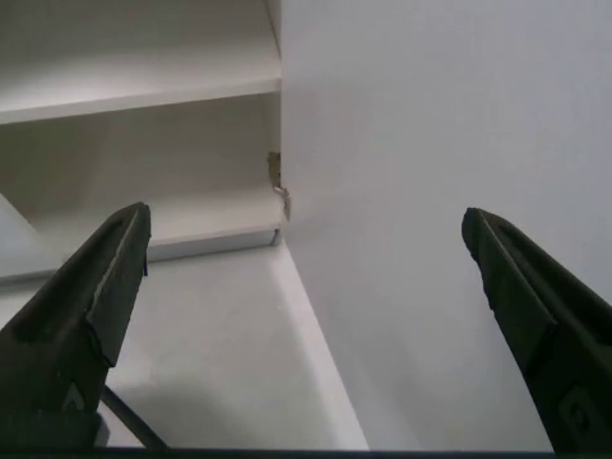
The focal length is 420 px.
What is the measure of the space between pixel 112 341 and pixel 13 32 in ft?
1.79

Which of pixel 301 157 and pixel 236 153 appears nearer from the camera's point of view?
pixel 301 157

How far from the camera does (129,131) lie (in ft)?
2.38

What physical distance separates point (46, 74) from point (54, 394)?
481 mm

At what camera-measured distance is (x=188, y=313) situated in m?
0.68

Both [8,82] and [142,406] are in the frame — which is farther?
[142,406]

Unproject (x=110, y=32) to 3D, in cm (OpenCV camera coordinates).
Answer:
(-22.6, -22.8, 46.5)

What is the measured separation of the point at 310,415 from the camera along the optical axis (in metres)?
0.63

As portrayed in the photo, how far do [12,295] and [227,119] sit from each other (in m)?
0.49

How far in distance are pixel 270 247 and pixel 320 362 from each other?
0.694 ft

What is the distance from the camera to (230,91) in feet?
1.45

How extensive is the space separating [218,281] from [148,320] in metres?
0.13

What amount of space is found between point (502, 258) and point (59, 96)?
464 millimetres

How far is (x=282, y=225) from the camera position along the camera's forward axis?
725 mm

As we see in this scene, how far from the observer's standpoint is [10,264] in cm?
65.9

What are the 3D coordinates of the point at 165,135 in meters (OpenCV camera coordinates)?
(-0.251, -0.167, 0.726)

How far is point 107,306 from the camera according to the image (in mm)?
87

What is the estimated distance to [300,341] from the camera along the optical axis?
0.67 m

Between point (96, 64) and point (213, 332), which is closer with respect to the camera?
point (96, 64)

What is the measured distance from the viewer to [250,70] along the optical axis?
445mm

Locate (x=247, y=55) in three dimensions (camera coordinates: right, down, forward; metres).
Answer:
(-0.064, -0.192, 0.454)
